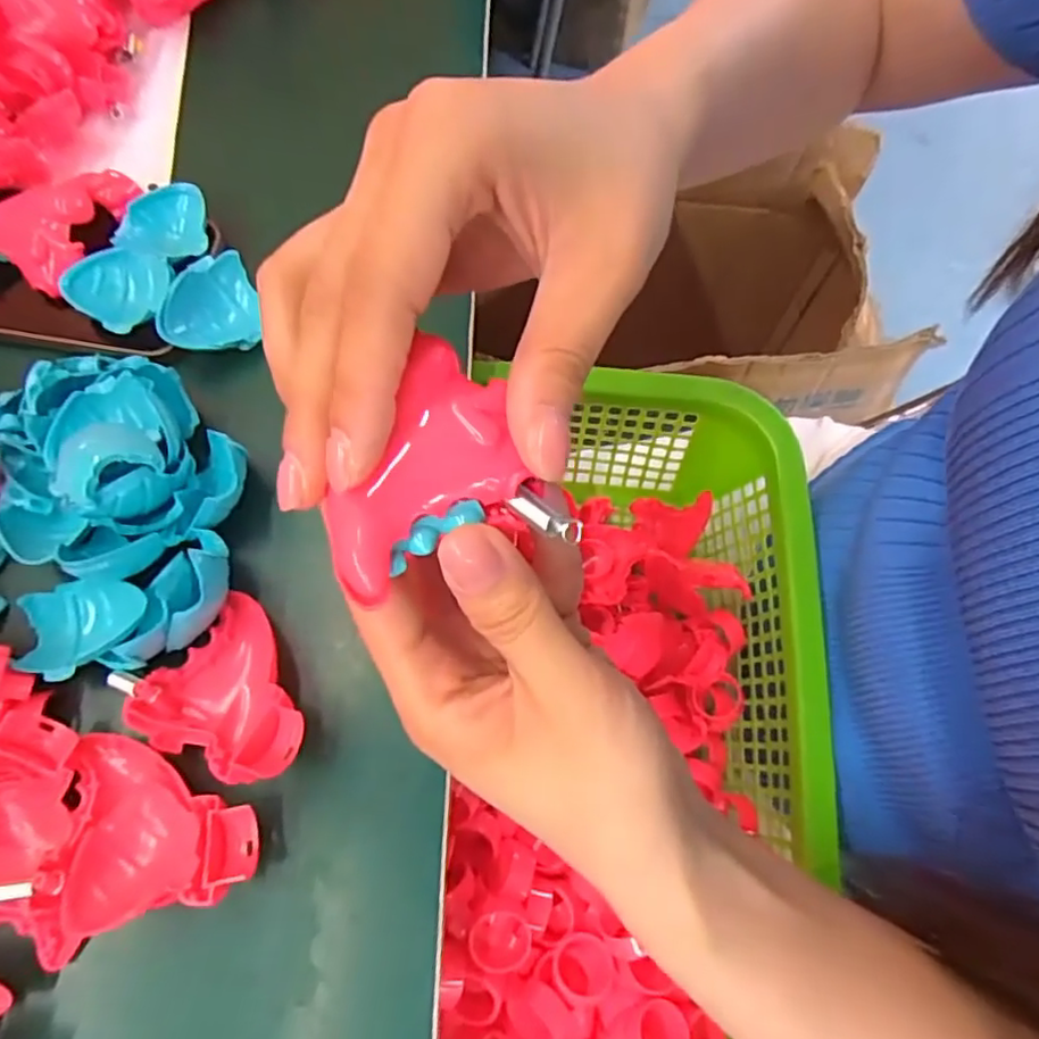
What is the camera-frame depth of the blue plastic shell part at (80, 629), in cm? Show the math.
Opposite edges: (16, 661), (139, 622)
Physical span across the line of sight ≈ 4.8 cm
Span in the image = sqrt((139 - 16)^2 + (661 - 622)^2) = 129 px
Focal length ≈ 690 px
Depth = focal length * physical span / span in the image = 690 * 4.8 / 129 = 25.7 cm
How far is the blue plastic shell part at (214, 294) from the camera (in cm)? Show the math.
Opposite edges: (154, 318), (260, 318)
Physical span across the line of sight ≈ 4.7 cm
Span in the image = 260 - 154 = 106 px
Depth = focal length * physical span / span in the image = 690 * 4.7 / 106 = 30.6 cm
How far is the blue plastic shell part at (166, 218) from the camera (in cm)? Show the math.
Opposite edges: (113, 237), (208, 237)
Physical span across the line of sight ≈ 4.3 cm
Span in the image = 208 - 113 = 95 px
Depth = focal length * physical span / span in the image = 690 * 4.3 / 95 = 31.2 cm
